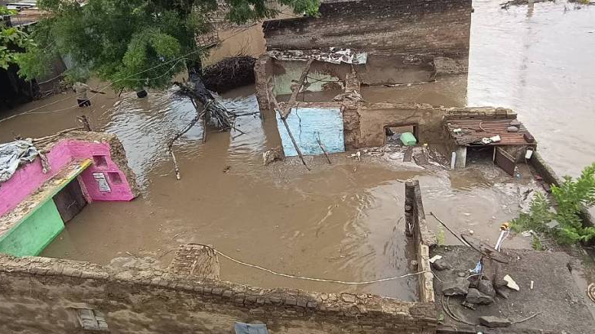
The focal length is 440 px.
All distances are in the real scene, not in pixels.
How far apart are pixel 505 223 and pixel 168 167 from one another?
9228 millimetres

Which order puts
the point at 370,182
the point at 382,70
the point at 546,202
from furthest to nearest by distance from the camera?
the point at 382,70 > the point at 370,182 > the point at 546,202

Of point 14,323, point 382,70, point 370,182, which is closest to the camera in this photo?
point 14,323

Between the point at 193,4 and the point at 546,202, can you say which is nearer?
the point at 546,202

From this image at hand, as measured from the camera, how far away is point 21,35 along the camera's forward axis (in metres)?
15.4

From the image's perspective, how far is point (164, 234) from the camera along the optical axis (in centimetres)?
1064

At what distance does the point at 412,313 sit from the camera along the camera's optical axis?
5979 millimetres

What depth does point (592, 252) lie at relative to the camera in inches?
338

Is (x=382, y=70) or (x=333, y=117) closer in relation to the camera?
(x=333, y=117)

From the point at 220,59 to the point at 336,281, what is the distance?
44.9 feet

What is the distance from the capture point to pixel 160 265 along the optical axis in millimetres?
9594

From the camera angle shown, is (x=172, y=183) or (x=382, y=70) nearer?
(x=172, y=183)

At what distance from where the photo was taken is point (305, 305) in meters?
6.14

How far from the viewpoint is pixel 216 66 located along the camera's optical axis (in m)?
17.9

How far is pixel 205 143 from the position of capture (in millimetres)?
14536

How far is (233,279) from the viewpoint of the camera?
9092 millimetres

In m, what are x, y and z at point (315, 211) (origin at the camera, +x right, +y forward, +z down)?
(0.43, 10.78, 1.07)

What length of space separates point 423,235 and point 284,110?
223 inches

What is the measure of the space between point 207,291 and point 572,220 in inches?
279

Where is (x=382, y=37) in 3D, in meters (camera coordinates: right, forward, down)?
(3.08, 16.19, -4.73)

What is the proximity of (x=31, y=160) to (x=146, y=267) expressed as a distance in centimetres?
446

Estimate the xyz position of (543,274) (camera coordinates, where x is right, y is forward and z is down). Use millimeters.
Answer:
(3765, 6951, 1649)

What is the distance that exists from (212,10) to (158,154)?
4819 millimetres
